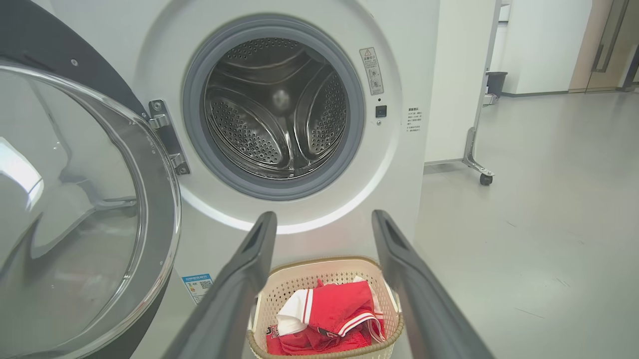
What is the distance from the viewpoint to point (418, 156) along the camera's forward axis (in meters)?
0.51

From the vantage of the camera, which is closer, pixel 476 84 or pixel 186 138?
pixel 186 138

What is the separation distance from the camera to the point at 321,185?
54.0 centimetres

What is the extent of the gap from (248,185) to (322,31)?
1.056ft

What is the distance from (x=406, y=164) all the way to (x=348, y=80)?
0.21 m

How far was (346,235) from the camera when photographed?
23.67 inches

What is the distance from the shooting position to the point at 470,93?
112.1cm

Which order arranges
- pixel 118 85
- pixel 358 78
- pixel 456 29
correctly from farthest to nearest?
pixel 456 29 → pixel 358 78 → pixel 118 85

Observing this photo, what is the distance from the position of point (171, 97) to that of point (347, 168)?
0.36 m

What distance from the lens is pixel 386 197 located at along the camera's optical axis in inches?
21.81

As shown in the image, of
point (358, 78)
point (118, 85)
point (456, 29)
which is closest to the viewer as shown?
point (118, 85)

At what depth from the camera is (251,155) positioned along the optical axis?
0.53m

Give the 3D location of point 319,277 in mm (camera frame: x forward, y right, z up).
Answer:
(595, 0, -209)

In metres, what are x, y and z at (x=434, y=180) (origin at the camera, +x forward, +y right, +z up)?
(1.259, 0.597, 0.062)

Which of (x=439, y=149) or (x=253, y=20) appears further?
(x=439, y=149)

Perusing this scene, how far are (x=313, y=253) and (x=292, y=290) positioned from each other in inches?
4.14

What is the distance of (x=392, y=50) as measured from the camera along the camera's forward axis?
0.41m

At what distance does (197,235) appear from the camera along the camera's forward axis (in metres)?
0.54

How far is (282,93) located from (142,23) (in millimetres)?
249

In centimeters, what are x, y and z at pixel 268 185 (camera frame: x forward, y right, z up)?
(52.6, -11.0, 1.5)

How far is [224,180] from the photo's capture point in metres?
0.50

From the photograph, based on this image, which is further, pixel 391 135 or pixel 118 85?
pixel 391 135

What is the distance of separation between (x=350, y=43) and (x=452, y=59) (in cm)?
88.0
